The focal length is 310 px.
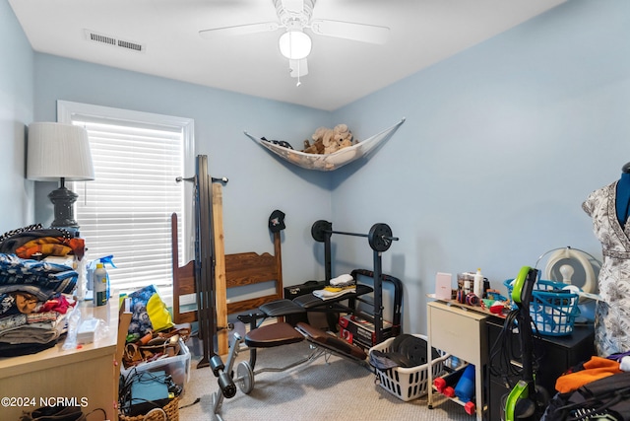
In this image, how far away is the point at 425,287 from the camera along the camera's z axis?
9.07 feet

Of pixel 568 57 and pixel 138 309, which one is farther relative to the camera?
pixel 138 309

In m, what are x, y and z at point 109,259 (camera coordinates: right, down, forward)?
(-1.51, 0.36, 2.27)

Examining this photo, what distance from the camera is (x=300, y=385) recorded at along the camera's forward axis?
2.38 m

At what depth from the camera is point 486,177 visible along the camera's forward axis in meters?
2.30

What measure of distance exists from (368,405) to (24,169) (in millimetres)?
2812

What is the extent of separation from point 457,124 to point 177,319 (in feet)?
9.49

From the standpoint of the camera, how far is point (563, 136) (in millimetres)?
1907

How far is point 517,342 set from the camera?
1741mm

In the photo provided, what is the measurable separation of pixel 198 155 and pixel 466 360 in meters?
2.74

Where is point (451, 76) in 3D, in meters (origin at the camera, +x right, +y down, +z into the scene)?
(1.12, -1.10, 2.53)

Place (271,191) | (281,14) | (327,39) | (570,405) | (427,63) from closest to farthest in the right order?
(570,405) < (281,14) < (327,39) < (427,63) < (271,191)

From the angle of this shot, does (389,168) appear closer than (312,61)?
No

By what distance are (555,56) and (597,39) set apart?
199 mm

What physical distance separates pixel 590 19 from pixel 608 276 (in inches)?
58.2

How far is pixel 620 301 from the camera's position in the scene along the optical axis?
4.54ft

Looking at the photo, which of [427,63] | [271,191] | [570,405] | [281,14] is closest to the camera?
[570,405]

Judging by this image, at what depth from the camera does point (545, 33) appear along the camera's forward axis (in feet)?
6.48

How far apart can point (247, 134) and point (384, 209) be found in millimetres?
1641

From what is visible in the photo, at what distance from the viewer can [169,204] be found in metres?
2.95

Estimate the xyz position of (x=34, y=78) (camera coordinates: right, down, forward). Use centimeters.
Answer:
(-214, -101, 236)

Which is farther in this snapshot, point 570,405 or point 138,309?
point 138,309

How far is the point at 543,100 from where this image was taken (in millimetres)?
1995
